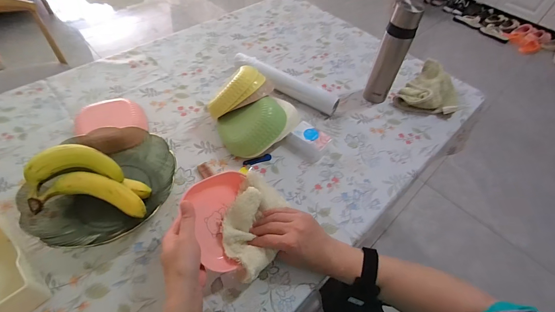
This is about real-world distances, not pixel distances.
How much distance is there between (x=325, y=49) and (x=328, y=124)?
329 mm

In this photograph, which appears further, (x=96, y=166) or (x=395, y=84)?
(x=395, y=84)

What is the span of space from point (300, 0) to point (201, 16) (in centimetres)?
174.2

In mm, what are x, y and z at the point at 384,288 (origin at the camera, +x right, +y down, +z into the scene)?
(154, 189, 402)

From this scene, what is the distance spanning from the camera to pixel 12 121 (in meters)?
0.626

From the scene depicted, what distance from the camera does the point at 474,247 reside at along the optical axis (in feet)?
4.165

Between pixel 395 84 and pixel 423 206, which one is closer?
pixel 395 84

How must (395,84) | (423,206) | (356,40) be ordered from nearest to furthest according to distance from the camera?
(395,84) < (356,40) < (423,206)

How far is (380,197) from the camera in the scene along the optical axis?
1.844 feet

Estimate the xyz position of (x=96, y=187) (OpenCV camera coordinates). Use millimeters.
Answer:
(-299, 51, 466)

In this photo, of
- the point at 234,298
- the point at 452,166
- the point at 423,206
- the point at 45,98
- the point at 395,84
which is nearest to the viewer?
the point at 234,298

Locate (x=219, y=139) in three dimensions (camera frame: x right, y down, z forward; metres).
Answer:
(-0.131, -0.037, 0.628)

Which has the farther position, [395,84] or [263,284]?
[395,84]

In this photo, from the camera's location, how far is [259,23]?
0.961 metres

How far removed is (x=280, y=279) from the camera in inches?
17.91

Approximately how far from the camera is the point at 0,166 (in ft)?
1.817

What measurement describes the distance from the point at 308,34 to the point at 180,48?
1.373 ft

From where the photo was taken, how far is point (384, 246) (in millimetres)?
1281

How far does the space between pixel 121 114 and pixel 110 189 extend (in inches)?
8.22

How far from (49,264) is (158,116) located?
0.355 metres

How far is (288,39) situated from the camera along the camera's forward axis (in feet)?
2.945

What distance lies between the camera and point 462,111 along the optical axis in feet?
2.447

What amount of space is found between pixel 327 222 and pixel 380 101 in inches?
15.34
